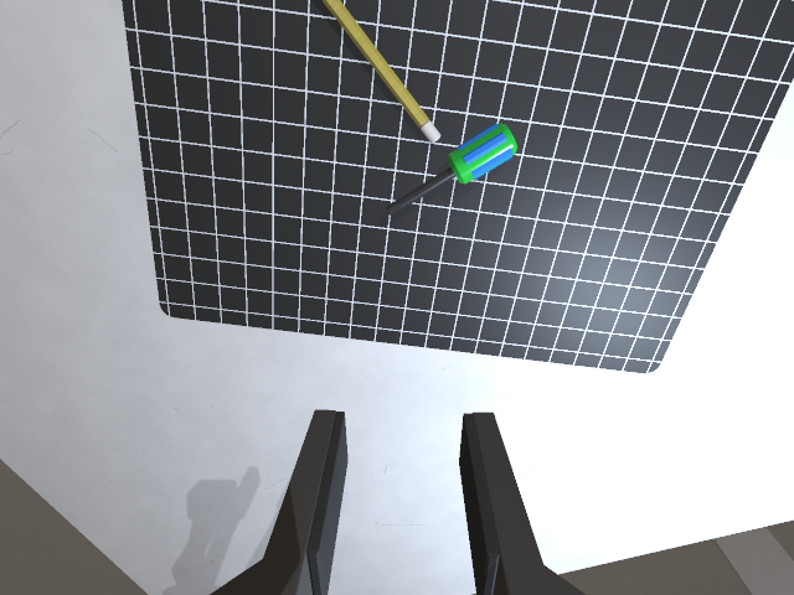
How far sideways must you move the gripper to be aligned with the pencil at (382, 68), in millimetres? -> 16mm left
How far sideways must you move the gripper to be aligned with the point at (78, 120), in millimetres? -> 234mm left
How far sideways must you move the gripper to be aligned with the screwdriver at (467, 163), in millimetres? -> 41mm right
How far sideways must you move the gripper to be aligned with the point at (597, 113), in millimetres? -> 131mm right
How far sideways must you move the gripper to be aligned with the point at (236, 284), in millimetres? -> 141mm left
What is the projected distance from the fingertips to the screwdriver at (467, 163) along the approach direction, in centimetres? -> 21.7cm
